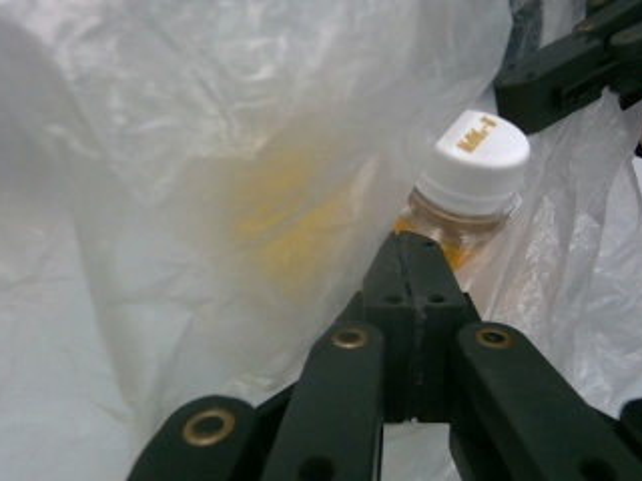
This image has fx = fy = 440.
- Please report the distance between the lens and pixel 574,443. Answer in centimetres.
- 5 centimetres
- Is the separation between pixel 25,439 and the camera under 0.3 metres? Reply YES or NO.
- YES
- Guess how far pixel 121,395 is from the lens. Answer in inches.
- 9 inches
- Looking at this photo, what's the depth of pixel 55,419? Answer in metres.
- 0.22 metres
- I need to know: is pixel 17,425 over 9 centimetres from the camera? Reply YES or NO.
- YES
